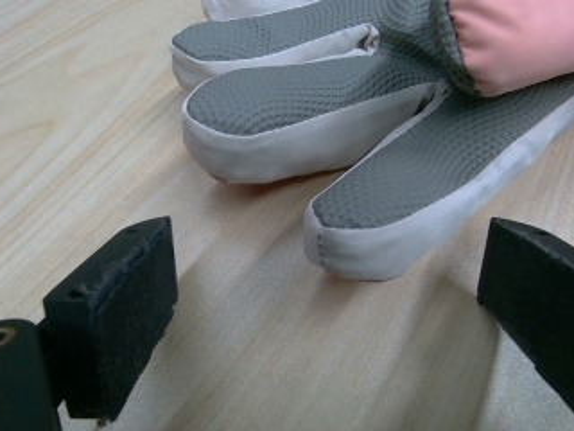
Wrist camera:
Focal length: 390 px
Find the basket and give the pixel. basket not found
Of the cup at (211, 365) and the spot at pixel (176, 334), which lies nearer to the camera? not in the image
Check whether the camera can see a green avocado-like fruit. nope
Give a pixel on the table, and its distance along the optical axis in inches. (22, 115), 5.3 inches
